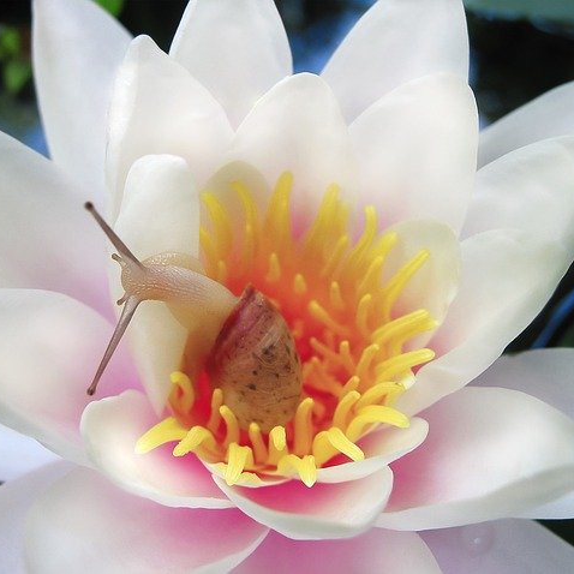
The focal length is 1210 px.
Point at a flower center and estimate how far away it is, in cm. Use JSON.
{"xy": [323, 339], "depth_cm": 13.8}
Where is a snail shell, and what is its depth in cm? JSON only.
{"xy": [257, 363], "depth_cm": 12.1}
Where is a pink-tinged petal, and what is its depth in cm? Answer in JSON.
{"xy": [145, 238], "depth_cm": 12.1}
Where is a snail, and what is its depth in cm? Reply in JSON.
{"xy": [214, 332], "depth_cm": 12.6}
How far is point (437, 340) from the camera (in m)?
0.130
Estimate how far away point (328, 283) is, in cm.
13.7
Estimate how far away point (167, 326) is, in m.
0.124
